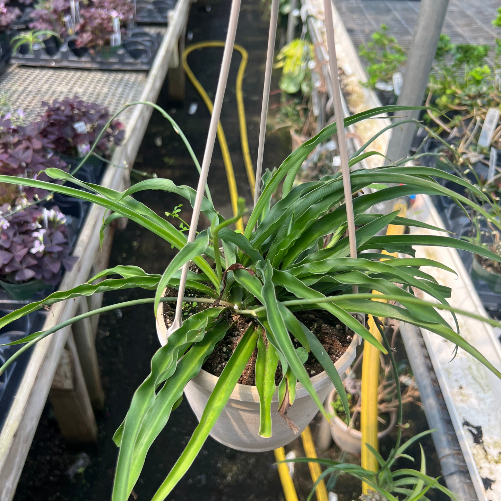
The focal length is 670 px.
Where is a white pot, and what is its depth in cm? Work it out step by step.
Pixel: (247, 404)
Edge pixels: (188, 400), (317, 408)
Size in pixels = √((317 − 188)² + (408 − 400)²) = 129 px
Physical size ≈ 15.3 cm
Depth = focal length × physical size / size in pixels = 670 × 15.3 / 129 = 79.5 cm
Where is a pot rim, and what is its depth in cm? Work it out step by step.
Pixel: (249, 389)
Edge pixels: (162, 345), (344, 371)
Size in pixels = √((344 − 162)² + (371 − 345)²) = 184 px
Physical size ≈ 21.1 cm
Depth = focal length × physical size / size in pixels = 670 × 21.1 / 184 = 76.8 cm
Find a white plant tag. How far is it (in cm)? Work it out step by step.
Pixel: (488, 127)
Edge pixels: (482, 147), (495, 108)
Size in pixels = √((495 − 482)² + (147 − 108)²) = 41 px
Physical size ≈ 7.9 cm
Depth = focal length × physical size / size in pixels = 670 × 7.9 / 41 = 129.1 cm
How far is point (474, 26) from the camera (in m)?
1.774
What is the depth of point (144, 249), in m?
1.745
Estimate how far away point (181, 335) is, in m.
0.745
